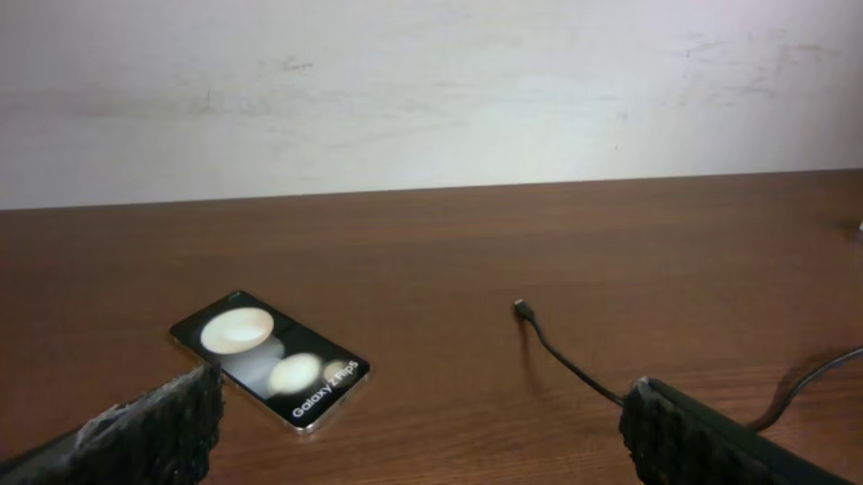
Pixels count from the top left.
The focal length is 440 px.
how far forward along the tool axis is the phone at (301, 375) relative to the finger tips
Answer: About 17.1cm along the axis.
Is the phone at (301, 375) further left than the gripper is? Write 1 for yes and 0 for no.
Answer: 1
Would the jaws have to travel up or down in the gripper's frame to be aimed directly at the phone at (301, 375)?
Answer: Move down.
